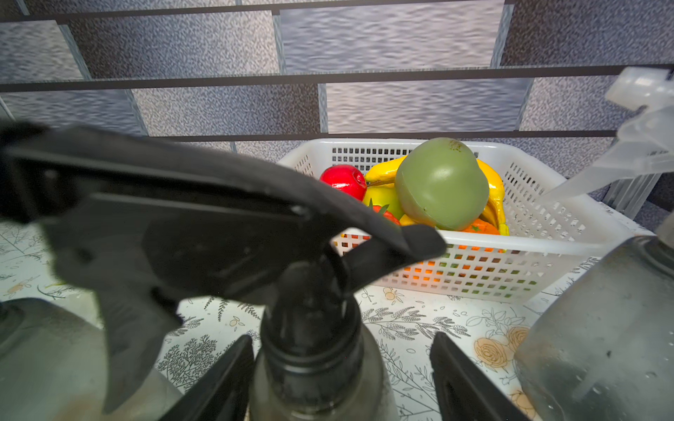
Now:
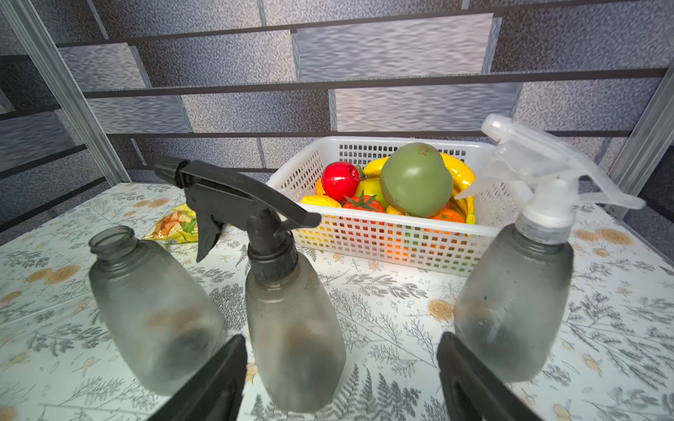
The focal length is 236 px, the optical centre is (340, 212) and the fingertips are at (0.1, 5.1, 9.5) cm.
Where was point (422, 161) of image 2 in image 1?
[455, 159]
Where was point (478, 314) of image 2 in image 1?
[575, 371]
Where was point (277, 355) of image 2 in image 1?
out of view
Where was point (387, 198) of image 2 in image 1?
[407, 208]
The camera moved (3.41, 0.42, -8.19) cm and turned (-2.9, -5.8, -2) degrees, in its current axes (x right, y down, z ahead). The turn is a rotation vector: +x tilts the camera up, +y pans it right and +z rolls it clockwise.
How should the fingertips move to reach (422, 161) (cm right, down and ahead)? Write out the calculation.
Match in image 1: (455, 159)
Lens distortion: small
Without the rotation = (455, 159) rotated by (2.9, 5.8, 2) degrees = (490, 148)
Parallax in x = 490 - 422 = 68 px
Pixels from centre = 490 - 340 = 150 px
Depth = (focal length · move right - pixels from centre · move ahead) / parallax = (236 · 3.41 - 150 · (-8.19)) / 68 = (804.76 - (-1228.5)) / 68 = 2033.26 / 68 = 29.9 cm
Right of the camera ≈ 10.5 cm
Down from the camera ≈ -6.0 cm
From the fingertips = (right, down, depth) - fingertips = (10.5, -6.0, 29.9) - (0.1, 5.1, 9.5) = (10.4, -11.1, 20.4) cm
Would the fingertips close on that exact spot? no
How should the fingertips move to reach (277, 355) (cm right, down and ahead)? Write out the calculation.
Match in image 1: out of view, so can't triangulate
Estimated depth ≈ 17.0 cm
Right of the camera ≈ -4.5 cm
Down from the camera ≈ 9.7 cm
From the fingertips = (right, down, depth) - fingertips = (-4.5, 9.7, 17.0) - (0.1, 5.1, 9.5) = (-4.6, 4.6, 7.5) cm
Would the fingertips close on that exact spot? no
